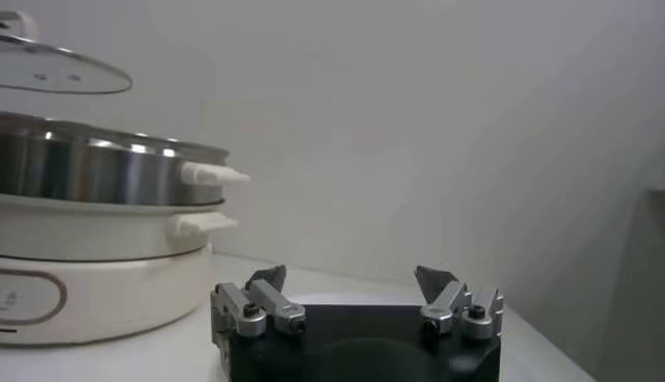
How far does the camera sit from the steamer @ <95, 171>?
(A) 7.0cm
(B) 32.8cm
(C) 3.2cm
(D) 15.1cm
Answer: (B)
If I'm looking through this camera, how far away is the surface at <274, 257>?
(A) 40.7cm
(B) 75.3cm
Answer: (B)
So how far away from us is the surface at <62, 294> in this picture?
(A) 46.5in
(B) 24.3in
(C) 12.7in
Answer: (C)
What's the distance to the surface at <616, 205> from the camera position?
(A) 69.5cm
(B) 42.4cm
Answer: (A)
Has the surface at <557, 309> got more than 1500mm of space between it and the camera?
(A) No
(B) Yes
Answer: (A)
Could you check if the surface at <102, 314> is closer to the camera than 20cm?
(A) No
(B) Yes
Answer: (A)
